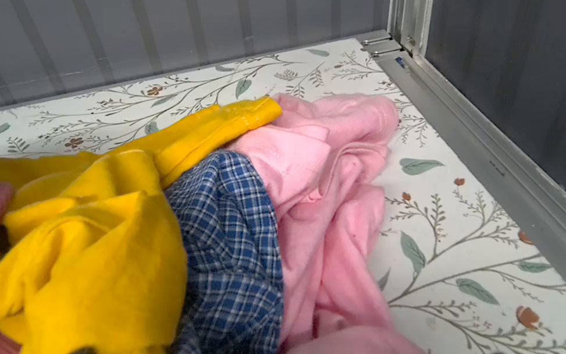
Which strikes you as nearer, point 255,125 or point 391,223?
point 255,125

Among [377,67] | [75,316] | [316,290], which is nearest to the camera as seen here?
[75,316]

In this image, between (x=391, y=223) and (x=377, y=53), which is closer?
(x=391, y=223)

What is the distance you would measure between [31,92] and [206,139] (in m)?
0.349

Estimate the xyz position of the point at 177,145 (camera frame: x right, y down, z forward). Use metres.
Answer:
(-0.060, -0.017, 0.219)

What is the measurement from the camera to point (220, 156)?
0.197 m

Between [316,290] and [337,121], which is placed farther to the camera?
[337,121]

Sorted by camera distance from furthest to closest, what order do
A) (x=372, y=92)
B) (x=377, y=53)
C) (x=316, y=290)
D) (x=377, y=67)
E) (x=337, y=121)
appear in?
(x=377, y=53) → (x=377, y=67) → (x=372, y=92) → (x=337, y=121) → (x=316, y=290)

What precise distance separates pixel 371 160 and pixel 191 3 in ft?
0.920

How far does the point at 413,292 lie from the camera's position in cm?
23.1

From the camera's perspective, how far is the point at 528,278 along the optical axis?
23.0 cm

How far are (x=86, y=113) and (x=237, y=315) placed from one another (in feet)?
1.021

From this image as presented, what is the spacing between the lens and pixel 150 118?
374mm

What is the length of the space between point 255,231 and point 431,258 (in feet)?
0.398

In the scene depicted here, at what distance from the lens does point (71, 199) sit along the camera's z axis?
167mm

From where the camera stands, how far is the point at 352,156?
10.20 inches

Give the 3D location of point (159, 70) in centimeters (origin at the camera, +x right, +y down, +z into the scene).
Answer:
(-15.0, -12.2, 46.8)

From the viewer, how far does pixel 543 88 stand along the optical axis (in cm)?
32.2

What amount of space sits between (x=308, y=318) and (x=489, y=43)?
0.320 meters

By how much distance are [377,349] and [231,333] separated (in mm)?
59

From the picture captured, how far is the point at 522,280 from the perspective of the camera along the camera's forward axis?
0.229 metres

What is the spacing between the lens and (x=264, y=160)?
205 millimetres

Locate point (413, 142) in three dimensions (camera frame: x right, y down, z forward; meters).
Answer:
(0.107, -0.027, 0.319)
